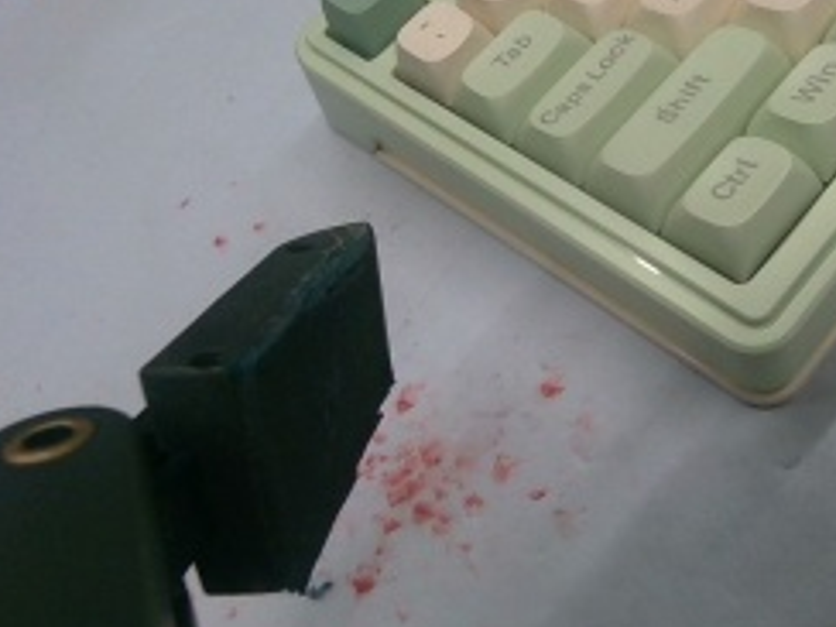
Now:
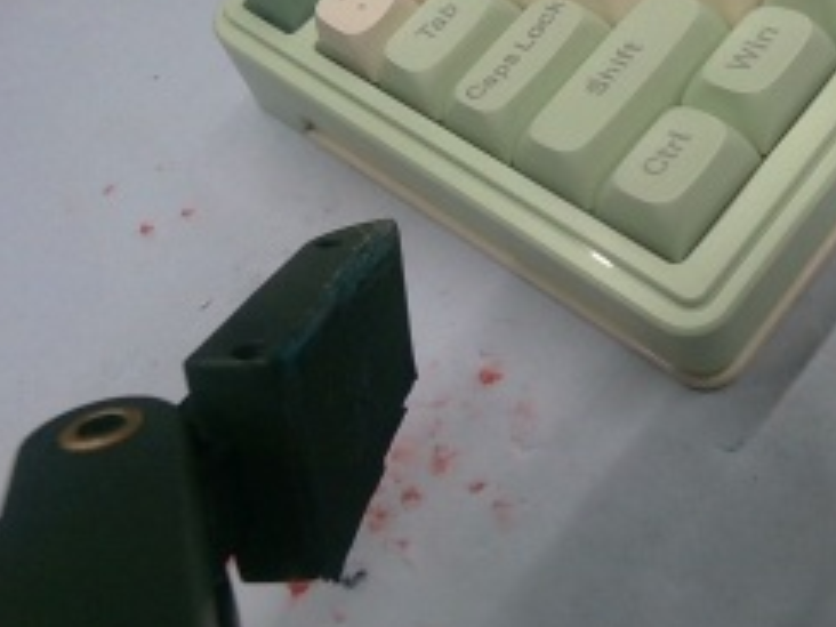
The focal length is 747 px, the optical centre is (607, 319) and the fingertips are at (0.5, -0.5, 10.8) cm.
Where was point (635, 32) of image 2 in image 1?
[703, 65]
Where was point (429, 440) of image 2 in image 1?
[492, 449]
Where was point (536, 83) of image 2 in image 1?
[607, 111]
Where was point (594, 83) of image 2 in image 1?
[664, 112]
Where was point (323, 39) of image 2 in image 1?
[403, 66]
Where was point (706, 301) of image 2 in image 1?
[769, 321]
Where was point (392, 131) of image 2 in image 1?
[465, 153]
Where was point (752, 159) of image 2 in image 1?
[814, 186]
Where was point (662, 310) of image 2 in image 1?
[727, 328]
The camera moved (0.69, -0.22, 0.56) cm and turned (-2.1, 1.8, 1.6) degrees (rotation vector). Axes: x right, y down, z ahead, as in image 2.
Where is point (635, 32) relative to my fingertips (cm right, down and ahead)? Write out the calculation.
Same point in image 1: (703, 65)
Lens distortion: small
Corrected for the turn = (703, 65) rotated by (2.1, -1.8, -1.6) degrees = (673, 33)
Disparity in x = 673 - 635 = 38 px
Pixels from centre = 673 - 607 = 66 px
Depth = (focal length * move right - pixels from centre * move ahead) / disparity = (747 * 0.69 - 66 * 0.56) / 38 = (515.43 - 36.96) / 38 = 478.47 / 38 = 12.6 cm
Right of the camera = (x - centre x) * depth / focal length = (635 - 607) * 12.6 / 747 = 0.5 cm
Down from the camera = (y - centre y) * depth / focal length = (32 - 319) * 12.6 / 747 = -4.8 cm
Offset = (right, down, depth) - fingertips = (0.5, -4.8, 12.6) - (0.5, -0.5, 10.8) = (0.0, -4.3, 1.8) cm
Between the fingers? no
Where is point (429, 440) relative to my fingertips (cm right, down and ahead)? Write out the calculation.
Same point in image 1: (492, 449)
Lens distortion: small
Corrected for the turn = (492, 449) rotated by (2.1, -1.8, -1.6) degrees = (472, 425)
Disparity in x = 472 - 429 = 43 px
Pixels from centre = 472 - 607 = -135 px
Depth = (focal length * move right - pixels from centre * move ahead) / disparity = (747 * 0.69 - (-135) * 0.56) / 43 = (515.43 - (-75.6)) / 43 = 591.03 / 43 = 13.7 cm
Right of the camera = (x - centre x) * depth / focal length = (429 - 607) * 13.7 / 747 = -3.3 cm
Down from the camera = (y - centre y) * depth / focal length = (440 - 319) * 13.7 / 747 = 2.2 cm
Offset = (right, down, depth) - fingertips = (-3.3, 2.2, 13.7) - (0.5, -0.5, 10.8) = (-3.8, 2.7, 2.9) cm
Between the fingers? no
